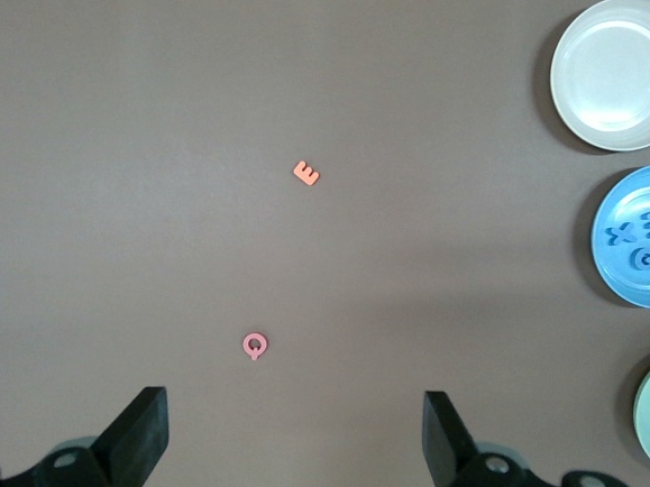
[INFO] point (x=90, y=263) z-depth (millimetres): 607
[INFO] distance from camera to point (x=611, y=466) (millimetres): 630
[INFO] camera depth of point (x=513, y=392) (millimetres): 622
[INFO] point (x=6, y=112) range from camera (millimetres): 592
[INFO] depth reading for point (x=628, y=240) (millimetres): 602
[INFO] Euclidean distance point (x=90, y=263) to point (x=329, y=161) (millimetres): 364
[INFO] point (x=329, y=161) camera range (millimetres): 599
